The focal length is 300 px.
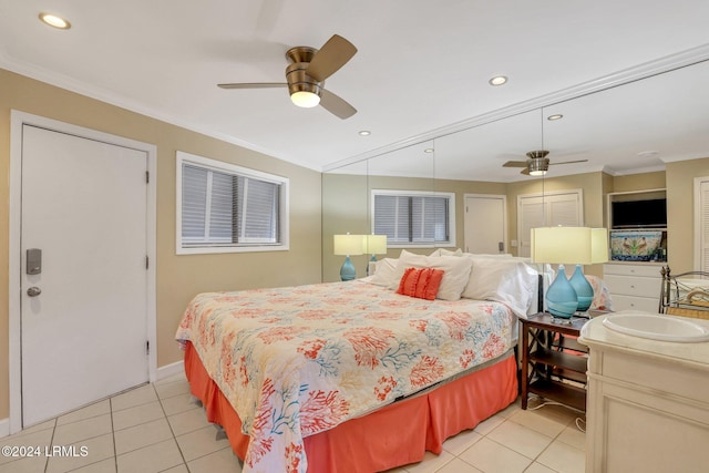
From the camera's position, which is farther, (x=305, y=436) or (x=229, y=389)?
(x=229, y=389)

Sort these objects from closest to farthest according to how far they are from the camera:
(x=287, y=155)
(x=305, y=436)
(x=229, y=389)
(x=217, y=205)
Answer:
(x=305, y=436) < (x=229, y=389) < (x=217, y=205) < (x=287, y=155)

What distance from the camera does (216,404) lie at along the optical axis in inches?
81.2

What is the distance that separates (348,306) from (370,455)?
0.98m

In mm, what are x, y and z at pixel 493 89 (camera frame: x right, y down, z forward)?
(1125, -1192, 2467)

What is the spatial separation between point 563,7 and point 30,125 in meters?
3.53

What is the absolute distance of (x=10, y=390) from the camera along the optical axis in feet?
6.89

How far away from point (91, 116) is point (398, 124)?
9.00 feet

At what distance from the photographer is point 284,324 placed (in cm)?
183

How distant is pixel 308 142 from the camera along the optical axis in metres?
3.79

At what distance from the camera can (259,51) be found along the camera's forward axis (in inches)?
79.0

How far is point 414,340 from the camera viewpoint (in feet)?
5.82

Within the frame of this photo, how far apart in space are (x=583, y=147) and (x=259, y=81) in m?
2.70

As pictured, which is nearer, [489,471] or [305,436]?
[305,436]

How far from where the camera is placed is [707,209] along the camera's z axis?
197 cm

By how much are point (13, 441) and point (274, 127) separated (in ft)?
10.4

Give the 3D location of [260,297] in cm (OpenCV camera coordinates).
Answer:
(-80, 52, 260)

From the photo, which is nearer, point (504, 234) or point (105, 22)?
point (105, 22)

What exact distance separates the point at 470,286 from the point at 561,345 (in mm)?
899

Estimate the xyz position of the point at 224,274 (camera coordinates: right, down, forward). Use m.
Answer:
(-1.50, 0.43, 3.51)

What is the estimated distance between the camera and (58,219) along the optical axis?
2.33m

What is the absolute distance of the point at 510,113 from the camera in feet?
9.14

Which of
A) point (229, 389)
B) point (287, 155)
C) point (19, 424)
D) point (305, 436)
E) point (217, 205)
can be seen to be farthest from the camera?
point (287, 155)
